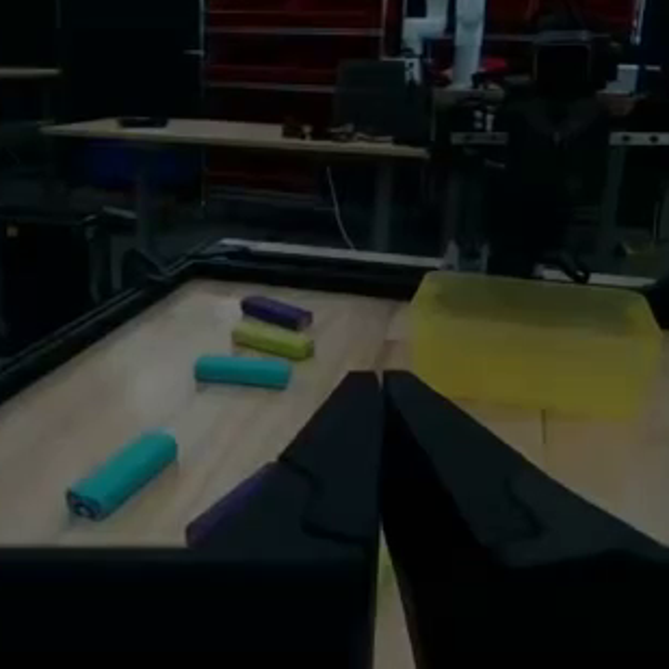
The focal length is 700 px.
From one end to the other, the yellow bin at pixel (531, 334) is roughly 185 millimeters.
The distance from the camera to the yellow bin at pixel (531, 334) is 524 millimeters.
